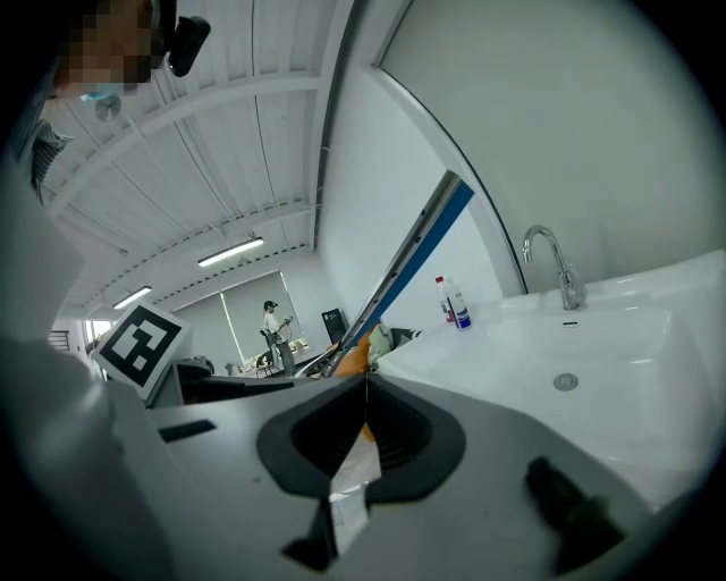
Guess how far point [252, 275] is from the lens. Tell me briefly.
The distance between the lens and point [252, 275] is 3.77 m.
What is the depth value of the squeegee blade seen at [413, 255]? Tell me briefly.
The camera sees the squeegee blade seen at [413, 255] at a depth of 0.10 m.
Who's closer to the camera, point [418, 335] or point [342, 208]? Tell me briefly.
Looking at point [418, 335] and point [342, 208], the camera sits closer to point [418, 335].
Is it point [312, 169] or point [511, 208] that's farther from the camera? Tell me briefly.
Between point [511, 208] and point [312, 169], the one that lies farther from the camera is point [312, 169].
